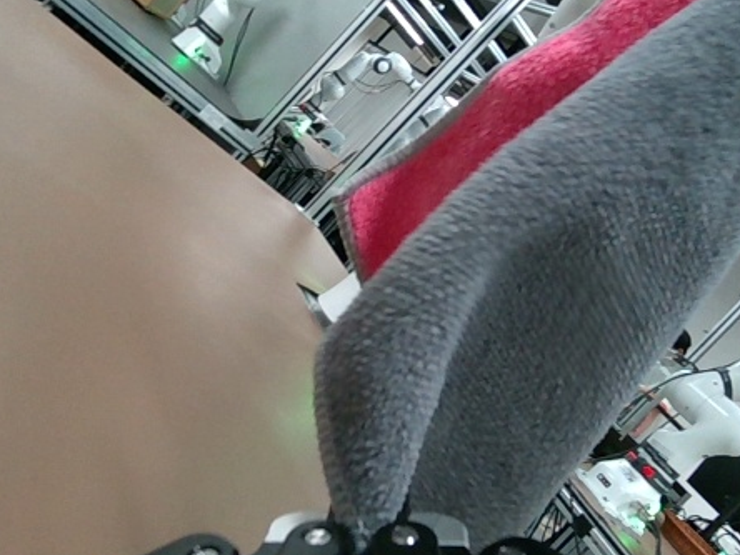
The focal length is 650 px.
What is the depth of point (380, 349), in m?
0.128
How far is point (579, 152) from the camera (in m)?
0.139
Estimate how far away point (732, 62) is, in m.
0.140
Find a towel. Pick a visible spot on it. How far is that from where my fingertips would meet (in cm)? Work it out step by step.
Where the fingertips would meet: pixel (376, 484), depth ≈ 16.4 cm
Towel: pixel (629, 215), depth ≈ 14.2 cm
Ahead = object depth − fingertip depth = 14.2 − 16.4 = -2.2 cm
Right of the fingertips ≈ 5.7 cm
Down from the fingertips ≈ -6.8 cm
Distance = √(ahead² + right² + down²) = √((-2.2)² + 5.7² + (-6.8)²) = 9.1 cm
